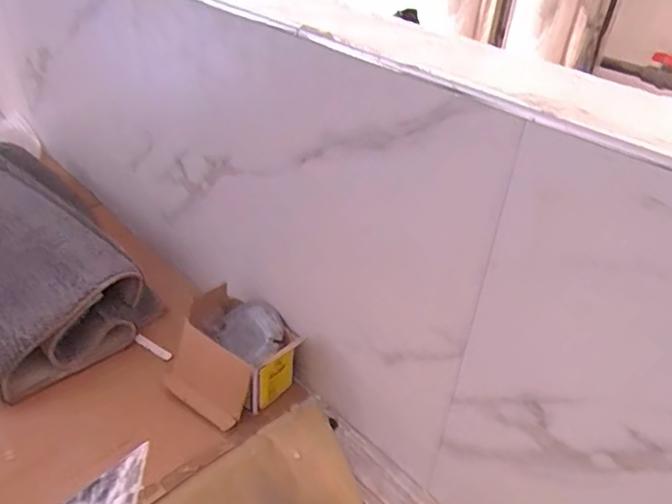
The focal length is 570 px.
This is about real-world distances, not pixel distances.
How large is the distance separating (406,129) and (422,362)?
25.6cm

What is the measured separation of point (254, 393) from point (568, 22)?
1.441 m

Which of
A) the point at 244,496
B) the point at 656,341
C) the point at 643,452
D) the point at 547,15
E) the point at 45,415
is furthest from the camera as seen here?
the point at 547,15

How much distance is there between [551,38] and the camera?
1675 mm

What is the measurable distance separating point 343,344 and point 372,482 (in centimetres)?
17.8

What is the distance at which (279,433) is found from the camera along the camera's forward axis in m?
0.760

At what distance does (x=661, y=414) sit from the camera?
0.437 meters

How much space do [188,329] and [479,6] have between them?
1544mm

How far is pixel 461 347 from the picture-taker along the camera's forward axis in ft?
1.875

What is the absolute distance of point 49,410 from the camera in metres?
0.796

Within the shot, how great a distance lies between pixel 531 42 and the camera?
1704mm

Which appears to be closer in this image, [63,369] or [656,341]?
[656,341]

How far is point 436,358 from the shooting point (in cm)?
60.4

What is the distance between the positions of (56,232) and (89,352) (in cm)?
20.1

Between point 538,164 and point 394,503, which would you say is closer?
point 538,164

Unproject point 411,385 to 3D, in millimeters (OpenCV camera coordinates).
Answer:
(86, 154, 654)

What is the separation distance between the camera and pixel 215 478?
0.709m

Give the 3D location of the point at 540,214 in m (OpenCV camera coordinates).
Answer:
(0.162, -0.030, 0.454)

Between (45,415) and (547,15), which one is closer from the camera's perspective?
(45,415)

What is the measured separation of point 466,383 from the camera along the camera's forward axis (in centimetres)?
58.1

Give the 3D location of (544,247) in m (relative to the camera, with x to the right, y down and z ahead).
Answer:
(0.170, -0.003, 0.466)

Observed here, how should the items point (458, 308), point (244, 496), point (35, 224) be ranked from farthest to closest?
1. point (35, 224)
2. point (244, 496)
3. point (458, 308)

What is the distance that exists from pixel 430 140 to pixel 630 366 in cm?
24.7
